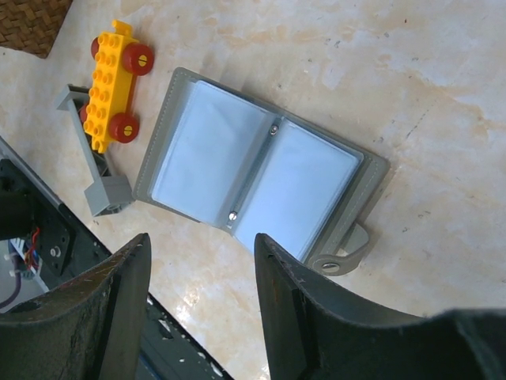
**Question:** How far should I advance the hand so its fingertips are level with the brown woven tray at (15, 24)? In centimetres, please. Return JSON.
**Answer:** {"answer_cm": 28.3}

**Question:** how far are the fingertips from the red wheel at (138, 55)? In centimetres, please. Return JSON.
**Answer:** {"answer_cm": 21.5}

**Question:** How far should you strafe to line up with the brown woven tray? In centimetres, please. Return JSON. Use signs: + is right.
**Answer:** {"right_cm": -20.1}

